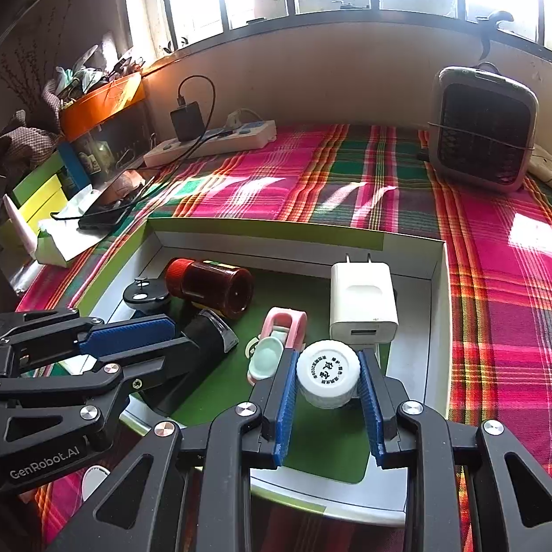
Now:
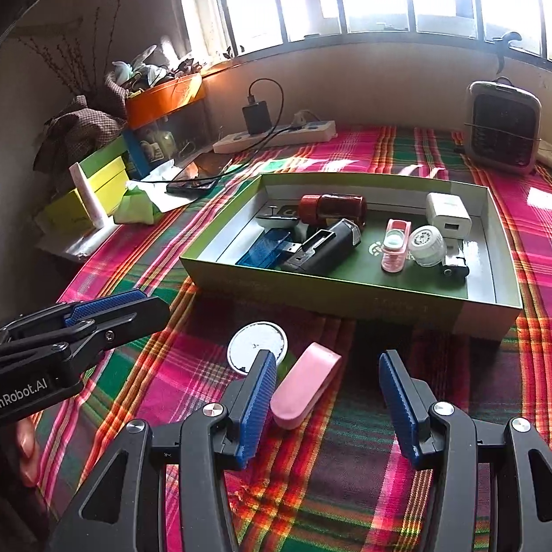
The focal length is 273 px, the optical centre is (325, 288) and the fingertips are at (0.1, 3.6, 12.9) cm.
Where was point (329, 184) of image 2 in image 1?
[220, 233]
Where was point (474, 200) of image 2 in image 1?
[420, 258]
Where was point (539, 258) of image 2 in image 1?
[512, 352]
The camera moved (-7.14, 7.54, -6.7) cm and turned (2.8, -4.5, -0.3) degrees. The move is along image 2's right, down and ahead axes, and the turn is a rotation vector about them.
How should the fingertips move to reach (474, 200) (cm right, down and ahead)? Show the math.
In image 1: (420, 258)
Lens distortion: too large to triangulate
Depth by eye ≈ 22.6 cm
Right of the camera ≈ 14.5 cm
Down from the camera ≈ -8.6 cm
From the fingertips = (right, down, depth) - fingertips = (14.5, -8.6, 22.6) - (0.1, 3.6, 12.9) = (14.4, -12.2, 9.7) cm
Would the fingertips close on that exact spot? no
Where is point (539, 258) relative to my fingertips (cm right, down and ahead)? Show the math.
In image 1: (512, 352)
Lens distortion: too large to triangulate
Depth by eye ≈ 19.4 cm
Right of the camera ≈ 19.9 cm
Down from the camera ≈ -2.9 cm
From the fingertips = (right, down, depth) - fingertips = (19.9, -2.9, 19.4) - (0.1, 3.6, 12.9) = (19.8, -6.5, 6.5) cm
Would the fingertips close on that exact spot? no
